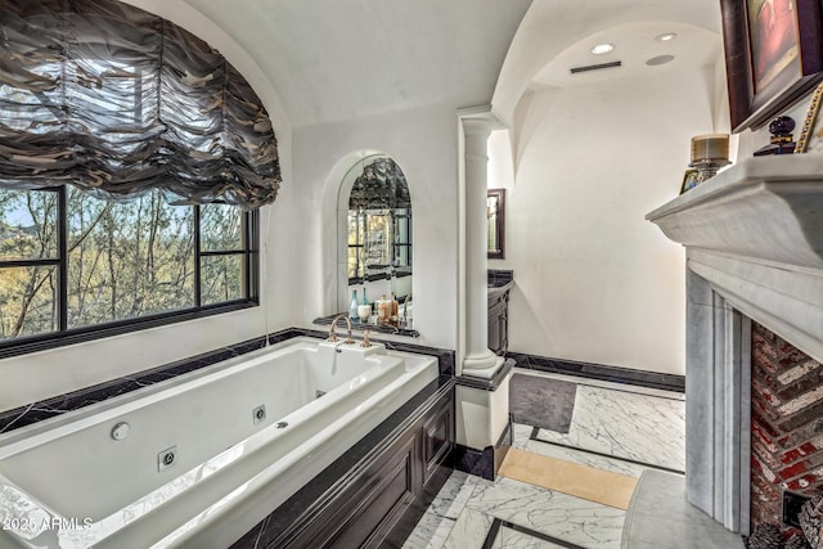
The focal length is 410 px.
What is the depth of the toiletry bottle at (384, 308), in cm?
293.8
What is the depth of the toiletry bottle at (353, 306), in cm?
308.0
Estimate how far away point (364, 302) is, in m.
3.018
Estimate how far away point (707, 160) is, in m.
1.712
